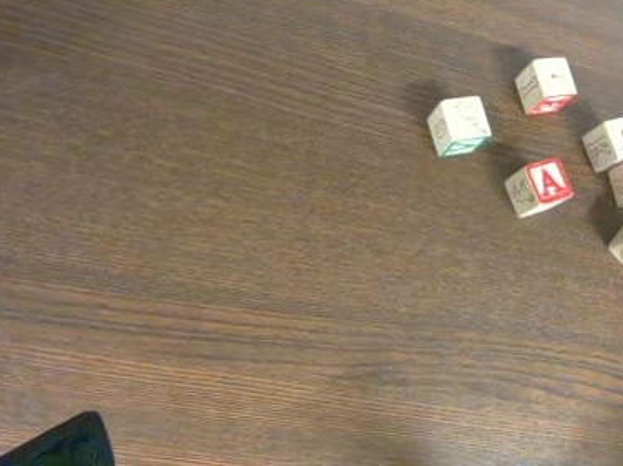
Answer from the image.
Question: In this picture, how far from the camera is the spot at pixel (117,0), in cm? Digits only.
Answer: 38.2

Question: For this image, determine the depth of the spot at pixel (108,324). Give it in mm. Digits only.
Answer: 324

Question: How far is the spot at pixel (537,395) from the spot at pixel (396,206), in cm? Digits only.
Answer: 16.2

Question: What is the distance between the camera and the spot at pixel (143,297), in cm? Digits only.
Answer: 33.1

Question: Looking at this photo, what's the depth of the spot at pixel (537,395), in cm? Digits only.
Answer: 34.8

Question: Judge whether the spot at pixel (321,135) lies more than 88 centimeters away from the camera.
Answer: Nope

